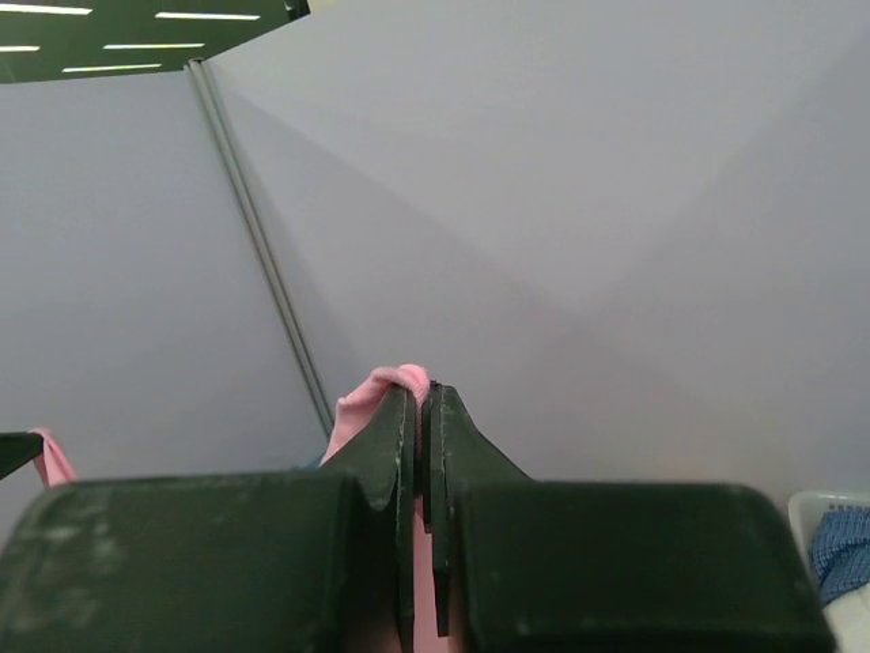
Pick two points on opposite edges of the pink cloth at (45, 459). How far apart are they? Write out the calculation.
True size ≈ 2.8 cm
Endpoints: (34, 465), (63, 450)
Apparent size = sqrt((63 - 34)^2 + (465 - 450)^2) = 33 px
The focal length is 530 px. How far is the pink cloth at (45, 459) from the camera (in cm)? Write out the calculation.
Distance from the camera = focal length * true size / apparent size = 530 * 2.8 / 33 = 45.0 cm
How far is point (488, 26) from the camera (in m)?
0.722
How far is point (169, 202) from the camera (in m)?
0.959
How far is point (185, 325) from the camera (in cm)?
98.3
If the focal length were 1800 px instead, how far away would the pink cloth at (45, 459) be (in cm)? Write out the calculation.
Distance from the camera = focal length * true size / apparent size = 1800 * 2.8 / 33 = 152.7 cm
